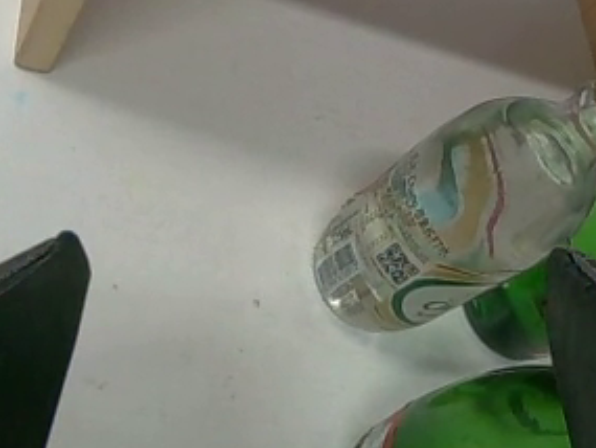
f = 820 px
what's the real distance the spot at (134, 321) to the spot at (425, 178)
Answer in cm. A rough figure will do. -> 13
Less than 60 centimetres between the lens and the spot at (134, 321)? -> yes
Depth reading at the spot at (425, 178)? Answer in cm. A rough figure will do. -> 30
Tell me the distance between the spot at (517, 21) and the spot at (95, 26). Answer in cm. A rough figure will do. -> 30
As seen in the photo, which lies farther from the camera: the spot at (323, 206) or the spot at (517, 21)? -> spot at (517, 21)
